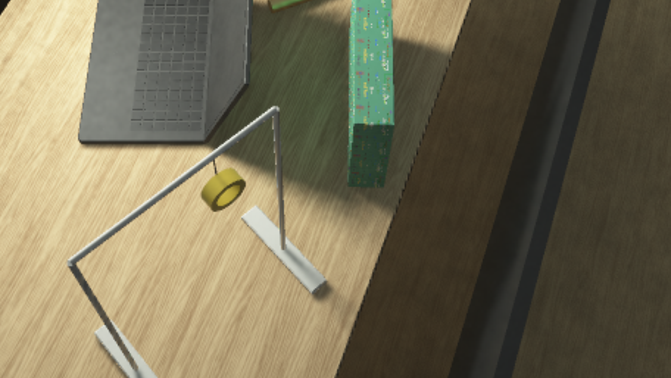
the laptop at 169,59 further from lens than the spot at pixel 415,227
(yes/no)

No

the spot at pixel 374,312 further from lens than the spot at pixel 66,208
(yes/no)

Yes

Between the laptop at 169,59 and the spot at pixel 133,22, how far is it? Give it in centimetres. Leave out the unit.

10

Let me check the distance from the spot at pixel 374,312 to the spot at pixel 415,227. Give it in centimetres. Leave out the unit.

23

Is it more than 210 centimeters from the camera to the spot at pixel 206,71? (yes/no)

No

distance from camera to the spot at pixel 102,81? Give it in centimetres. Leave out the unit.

145

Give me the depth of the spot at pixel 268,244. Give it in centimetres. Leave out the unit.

134

